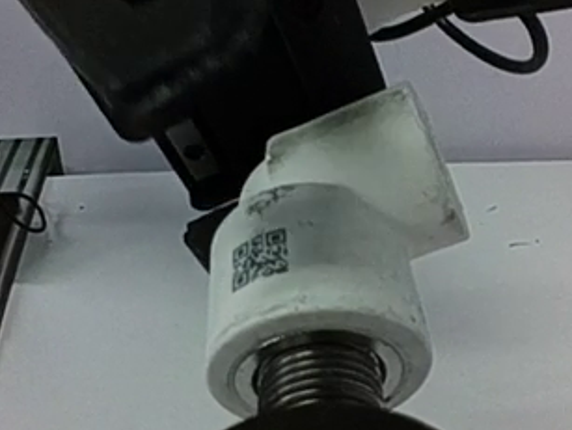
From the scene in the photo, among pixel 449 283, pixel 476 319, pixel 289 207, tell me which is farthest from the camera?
pixel 449 283

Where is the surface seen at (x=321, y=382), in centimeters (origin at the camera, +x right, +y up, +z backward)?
(0.5, -2.3, -8.6)

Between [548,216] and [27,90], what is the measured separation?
612 millimetres

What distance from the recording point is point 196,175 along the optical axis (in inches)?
7.35

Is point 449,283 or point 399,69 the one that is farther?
point 399,69

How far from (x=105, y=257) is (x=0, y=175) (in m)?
0.20

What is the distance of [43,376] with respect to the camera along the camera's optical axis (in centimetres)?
50.2

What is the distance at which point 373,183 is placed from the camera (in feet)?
0.36

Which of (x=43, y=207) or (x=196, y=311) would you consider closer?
(x=196, y=311)

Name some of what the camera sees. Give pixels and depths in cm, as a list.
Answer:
- fitting (326,250): 9.8 cm

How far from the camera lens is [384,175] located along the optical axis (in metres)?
0.11

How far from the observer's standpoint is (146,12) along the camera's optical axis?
0.08 metres

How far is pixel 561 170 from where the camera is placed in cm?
76.3

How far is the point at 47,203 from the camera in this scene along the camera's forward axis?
2.236ft

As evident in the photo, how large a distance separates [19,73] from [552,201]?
2.076 ft

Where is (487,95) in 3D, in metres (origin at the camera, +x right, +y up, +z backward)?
(0.241, 0.143, -0.736)

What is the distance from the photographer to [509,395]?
497 mm

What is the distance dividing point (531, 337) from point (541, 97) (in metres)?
0.34
